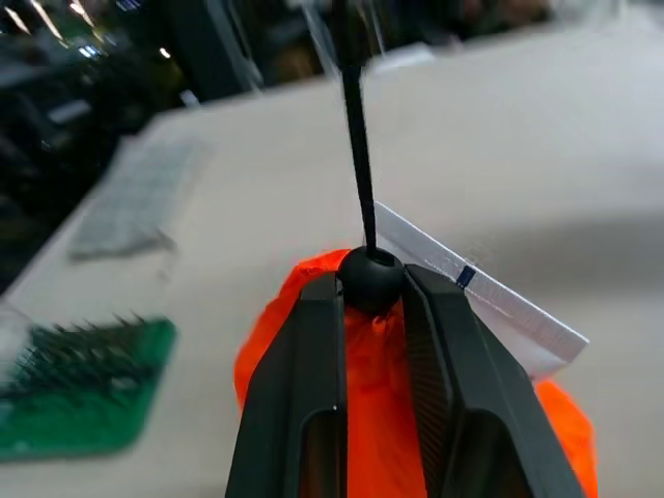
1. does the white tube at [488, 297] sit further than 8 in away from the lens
No
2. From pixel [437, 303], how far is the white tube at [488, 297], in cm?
Looks like 4.1 cm.
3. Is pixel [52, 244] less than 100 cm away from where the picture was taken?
Yes
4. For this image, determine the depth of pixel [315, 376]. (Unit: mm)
It's about 64 mm away.
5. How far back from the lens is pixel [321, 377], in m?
Somewhere near 0.064 m.
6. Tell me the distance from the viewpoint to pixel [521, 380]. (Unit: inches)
Roughly 2.6 in.
